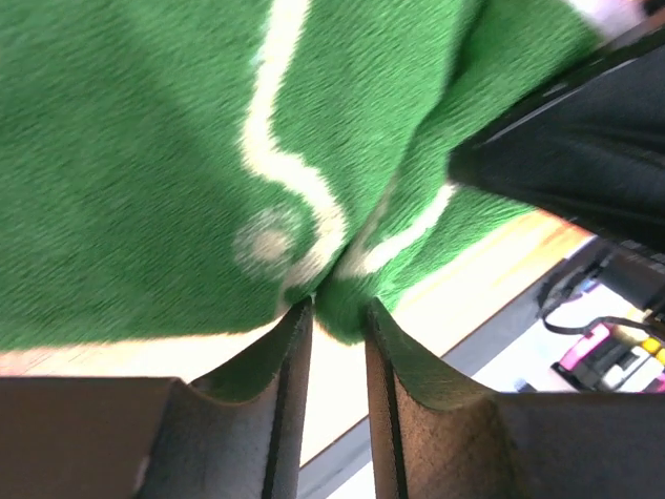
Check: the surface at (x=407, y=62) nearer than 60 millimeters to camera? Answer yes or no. no
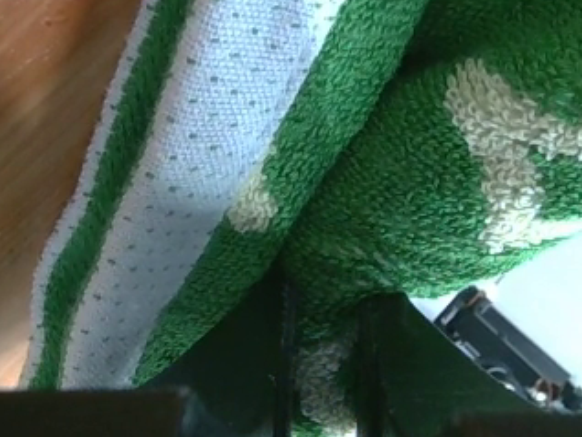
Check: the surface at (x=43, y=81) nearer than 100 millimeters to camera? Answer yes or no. yes
